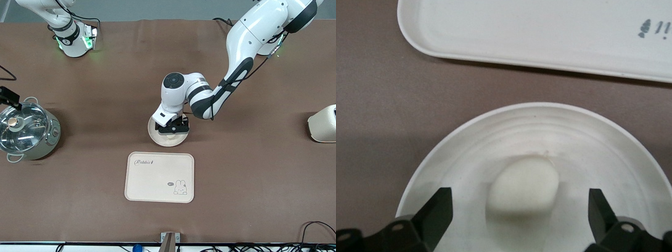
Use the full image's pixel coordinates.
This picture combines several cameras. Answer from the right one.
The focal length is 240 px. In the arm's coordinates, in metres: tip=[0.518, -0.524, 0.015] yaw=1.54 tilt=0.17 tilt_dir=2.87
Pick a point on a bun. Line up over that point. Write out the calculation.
Bun: pixel (522, 186)
Going straight down, the gripper lands at: (520, 199)
Error right in the picture ≈ 0.001 m
Error up in the picture ≈ 0.010 m
Picture right, in the arm's axes = (cos(yaw), sin(yaw)) = (cos(1.54), sin(1.54)) = (0.031, 1.000)
Picture up, in the arm's axes = (-sin(yaw), cos(yaw)) = (-1.000, 0.031)
Move = error right × picture right + error up × picture up = 0.001 × (0.031, 1.000) + 0.010 × (-1.000, 0.031) = (-0.010, 0.001) m
Goal = tip + move = (0.518, -0.524) + (-0.010, 0.001) = (0.508, -0.523) m
Length of the move = √((-0.010)² + 0.001²) = 0.010 m
Lined up before moving (within 0.02 m)? 0.010 < 0.02, so yes
